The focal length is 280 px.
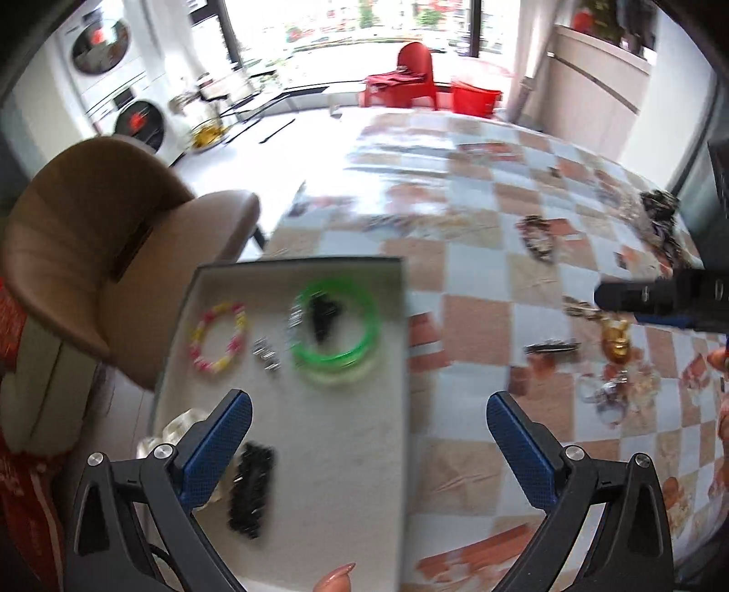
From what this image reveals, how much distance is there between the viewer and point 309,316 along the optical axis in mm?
232

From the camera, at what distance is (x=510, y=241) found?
0.275m

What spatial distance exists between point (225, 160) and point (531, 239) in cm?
190.1

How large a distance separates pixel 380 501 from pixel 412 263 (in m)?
0.212

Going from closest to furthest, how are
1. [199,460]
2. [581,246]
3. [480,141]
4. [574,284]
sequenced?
[199,460] < [574,284] < [581,246] < [480,141]

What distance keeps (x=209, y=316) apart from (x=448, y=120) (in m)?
0.484

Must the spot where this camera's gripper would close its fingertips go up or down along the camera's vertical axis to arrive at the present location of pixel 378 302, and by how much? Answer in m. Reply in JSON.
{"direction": "up", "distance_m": 0.043}

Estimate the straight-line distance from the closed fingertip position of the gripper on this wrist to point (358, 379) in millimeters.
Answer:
87

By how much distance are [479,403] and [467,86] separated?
1.704 metres

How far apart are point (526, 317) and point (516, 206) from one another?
159 mm

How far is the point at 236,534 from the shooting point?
154mm

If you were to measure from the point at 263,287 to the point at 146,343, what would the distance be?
33.1 centimetres

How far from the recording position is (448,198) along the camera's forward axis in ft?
1.027

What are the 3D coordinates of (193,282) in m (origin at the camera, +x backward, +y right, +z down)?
(-0.243, -0.176, -0.029)

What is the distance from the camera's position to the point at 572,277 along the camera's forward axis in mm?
248

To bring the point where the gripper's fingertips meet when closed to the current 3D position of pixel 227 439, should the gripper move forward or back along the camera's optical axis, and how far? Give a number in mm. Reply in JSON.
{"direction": "back", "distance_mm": 46}

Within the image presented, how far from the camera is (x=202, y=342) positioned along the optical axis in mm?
240

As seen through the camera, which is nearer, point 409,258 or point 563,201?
point 409,258

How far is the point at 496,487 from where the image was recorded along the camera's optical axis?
167 mm

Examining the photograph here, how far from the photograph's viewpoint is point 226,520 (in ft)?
0.525

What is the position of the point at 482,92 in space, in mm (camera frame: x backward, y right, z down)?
(-1132, 645, -1235)

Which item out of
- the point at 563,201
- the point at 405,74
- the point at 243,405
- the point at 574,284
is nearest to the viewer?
the point at 243,405

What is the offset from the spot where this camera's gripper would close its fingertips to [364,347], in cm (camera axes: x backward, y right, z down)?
(-8.8, -0.2, -0.7)

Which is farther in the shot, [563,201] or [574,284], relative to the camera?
[563,201]

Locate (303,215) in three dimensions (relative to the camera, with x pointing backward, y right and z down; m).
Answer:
(-0.315, -0.076, -0.114)

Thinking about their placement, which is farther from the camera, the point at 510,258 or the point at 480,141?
the point at 480,141

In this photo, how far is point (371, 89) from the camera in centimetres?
128.0
